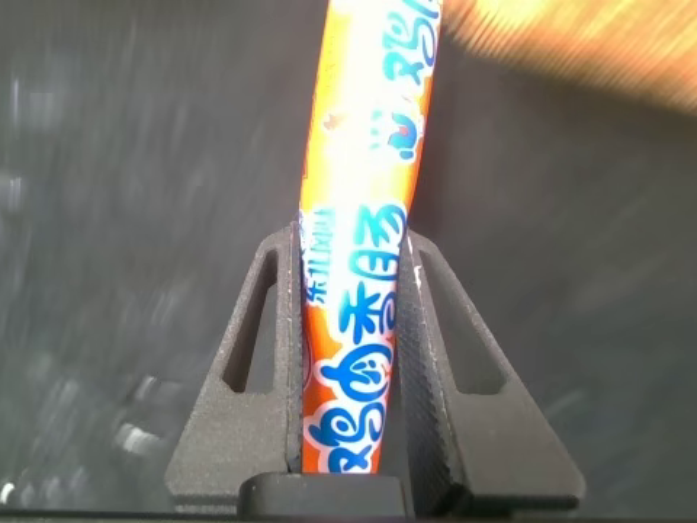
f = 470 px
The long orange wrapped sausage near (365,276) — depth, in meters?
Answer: It's 0.114 m away.
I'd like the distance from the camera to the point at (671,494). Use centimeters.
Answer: That's 19.9 cm.
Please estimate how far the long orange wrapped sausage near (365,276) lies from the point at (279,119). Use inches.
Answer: About 3.9 in.
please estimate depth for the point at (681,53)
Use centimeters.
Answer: Approximately 19.6 cm.
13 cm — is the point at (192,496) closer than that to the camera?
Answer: yes
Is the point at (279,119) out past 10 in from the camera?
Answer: no
